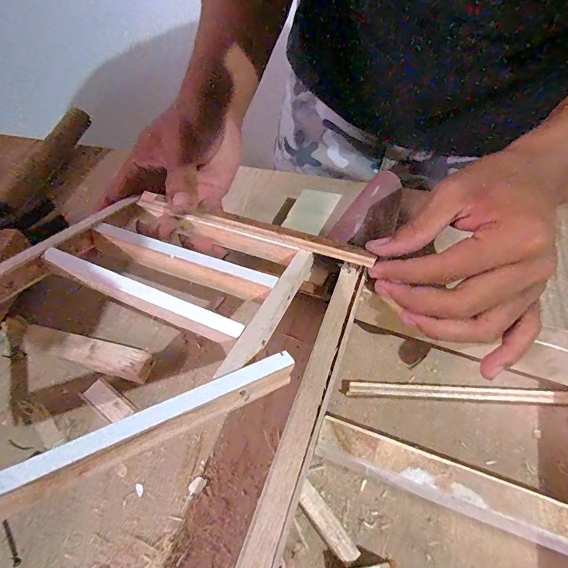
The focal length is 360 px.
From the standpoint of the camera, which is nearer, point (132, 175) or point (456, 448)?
point (456, 448)

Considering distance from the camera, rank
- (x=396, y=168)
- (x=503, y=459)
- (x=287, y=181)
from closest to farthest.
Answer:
(x=503, y=459) < (x=287, y=181) < (x=396, y=168)

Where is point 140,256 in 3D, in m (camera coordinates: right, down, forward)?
(-0.096, -0.019, 0.244)

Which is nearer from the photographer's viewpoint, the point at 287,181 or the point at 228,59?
the point at 228,59

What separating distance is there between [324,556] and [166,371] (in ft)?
0.53

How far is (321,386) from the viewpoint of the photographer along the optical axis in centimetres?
20.8

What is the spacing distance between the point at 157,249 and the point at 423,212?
0.572 feet

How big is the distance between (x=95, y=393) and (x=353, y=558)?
19.9cm

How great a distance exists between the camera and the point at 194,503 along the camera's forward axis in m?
0.23

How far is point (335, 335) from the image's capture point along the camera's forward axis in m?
0.23

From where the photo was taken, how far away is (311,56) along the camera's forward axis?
1.337ft

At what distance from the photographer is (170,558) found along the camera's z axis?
212mm

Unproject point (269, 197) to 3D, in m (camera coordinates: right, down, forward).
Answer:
(-0.016, -0.094, 0.398)

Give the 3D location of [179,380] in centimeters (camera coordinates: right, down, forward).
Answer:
(-7.8, 7.2, 27.4)

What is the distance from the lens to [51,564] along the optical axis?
0.699 ft

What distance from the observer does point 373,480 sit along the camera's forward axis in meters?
0.24

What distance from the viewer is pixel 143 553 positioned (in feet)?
0.70

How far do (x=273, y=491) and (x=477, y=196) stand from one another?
0.663 feet

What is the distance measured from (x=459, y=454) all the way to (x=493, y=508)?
0.06m

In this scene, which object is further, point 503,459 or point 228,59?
point 228,59

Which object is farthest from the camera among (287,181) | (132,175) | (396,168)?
(396,168)

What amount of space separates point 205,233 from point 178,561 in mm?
210

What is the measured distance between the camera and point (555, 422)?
0.26 metres
